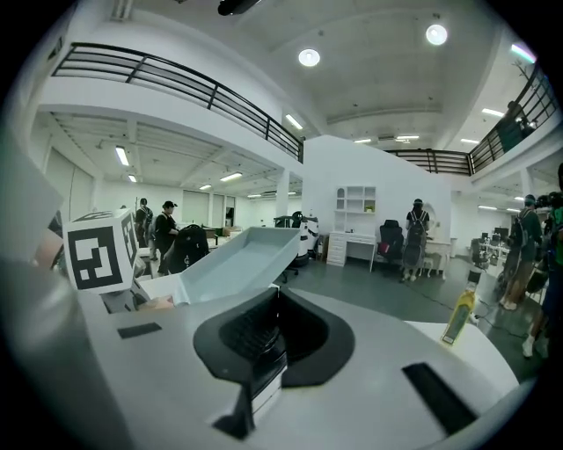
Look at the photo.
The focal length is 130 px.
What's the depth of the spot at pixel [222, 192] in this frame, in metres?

6.299 metres

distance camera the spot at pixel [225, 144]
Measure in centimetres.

225.8 centimetres

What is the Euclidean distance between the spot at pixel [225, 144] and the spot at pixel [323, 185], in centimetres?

258.7 centimetres

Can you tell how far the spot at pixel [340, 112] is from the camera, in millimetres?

4665 millimetres

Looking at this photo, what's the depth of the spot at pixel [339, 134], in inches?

243.9 inches

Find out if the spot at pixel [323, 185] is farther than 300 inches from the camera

No

